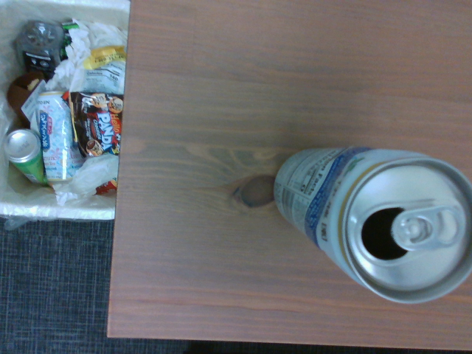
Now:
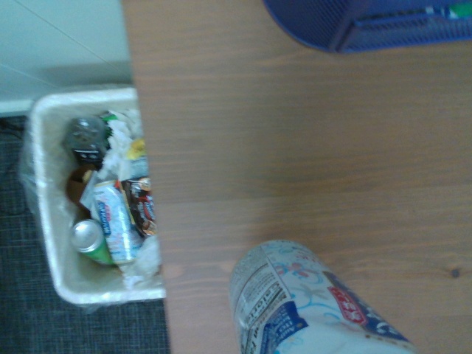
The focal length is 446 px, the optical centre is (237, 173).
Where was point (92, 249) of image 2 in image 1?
[26, 160]
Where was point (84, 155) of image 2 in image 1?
[35, 60]
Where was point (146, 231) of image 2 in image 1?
[89, 151]
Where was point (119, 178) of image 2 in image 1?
[70, 89]
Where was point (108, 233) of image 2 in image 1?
[46, 147]
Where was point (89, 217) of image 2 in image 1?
[28, 127]
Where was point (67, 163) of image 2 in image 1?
[14, 66]
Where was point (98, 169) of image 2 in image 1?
[47, 80]
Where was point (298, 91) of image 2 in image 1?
out of view
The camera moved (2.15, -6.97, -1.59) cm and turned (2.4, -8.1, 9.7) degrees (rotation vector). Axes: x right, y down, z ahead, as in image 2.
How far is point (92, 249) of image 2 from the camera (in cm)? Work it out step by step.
In image 1: (26, 160)
Lens distortion: small
With the camera's turn undone = (26, 160) rotated by (-2.4, 8.1, -9.7) degrees = (101, 208)
Parallax in y = 208 − 249 = -41 px
Pixels from centre = 208 − 173 = 35 px
Depth = (focal length × move down − pixels from centre × move ahead) ÷ parallax = (446 × (-6.97) − 35 × (-1.59)) ÷ (-41) = (-3108.62 − (-55.65)) ÷ (-41) = -3052.97 ÷ (-41) = 74.5 cm
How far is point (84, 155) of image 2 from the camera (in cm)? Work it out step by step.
In image 1: (35, 60)
Lens distortion: small
With the camera's turn undone = (35, 60) rotated by (-2.4, 8.1, -9.7) degrees = (95, 113)
Parallax in y = 113 − 155 = -42 px
Pixels from centre = 113 − 173 = -60 px
Depth = (focal length × move down − pixels from centre × move ahead) ÷ parallax = (446 × (-6.97) − (-60) × (-1.59)) ÷ (-42) = (-3108.62 − 95.4) ÷ (-42) = -3204.02 ÷ (-42) = 76.3 cm
